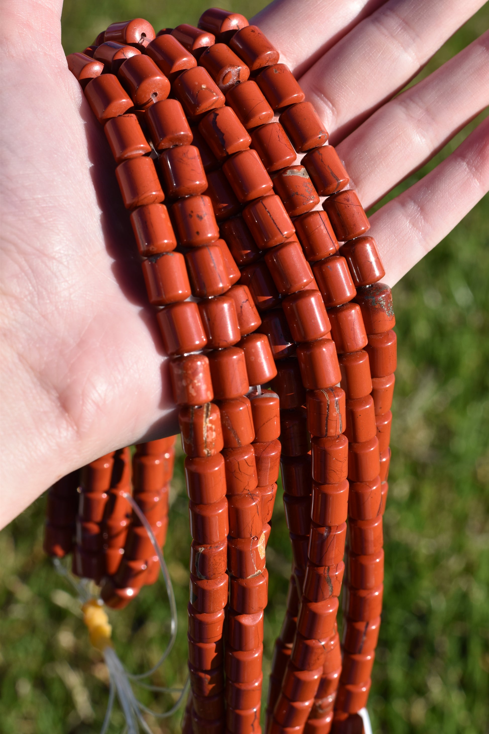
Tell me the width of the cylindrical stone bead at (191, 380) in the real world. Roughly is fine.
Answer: 10 millimeters.
